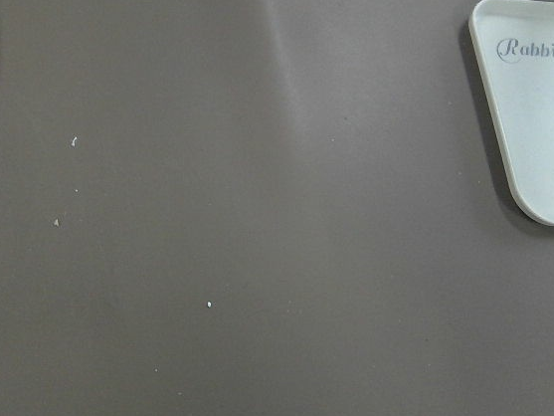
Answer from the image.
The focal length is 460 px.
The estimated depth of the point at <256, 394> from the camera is 29.3cm.
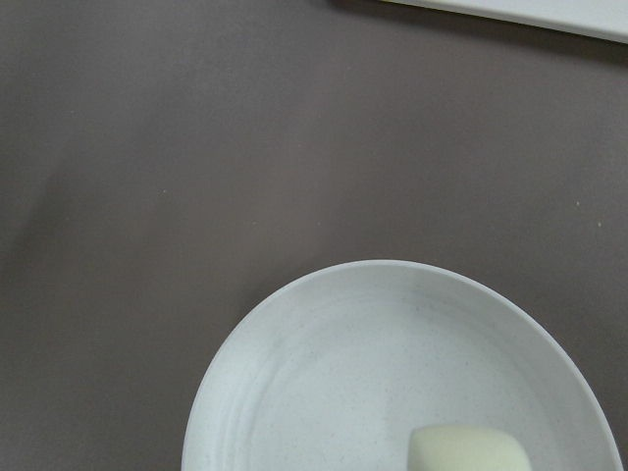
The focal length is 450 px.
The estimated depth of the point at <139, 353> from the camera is 29.1cm.
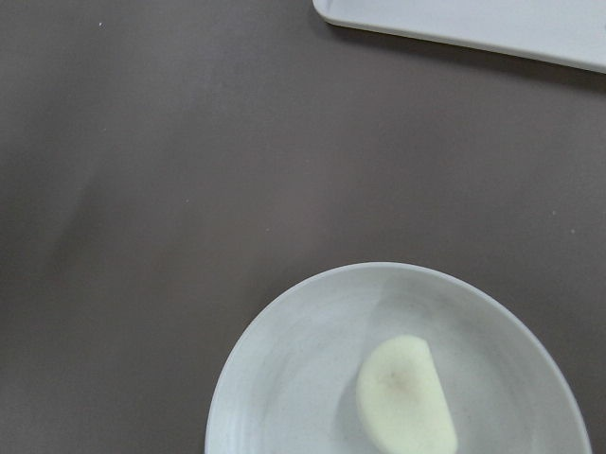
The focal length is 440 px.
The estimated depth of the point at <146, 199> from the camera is 37.0cm.
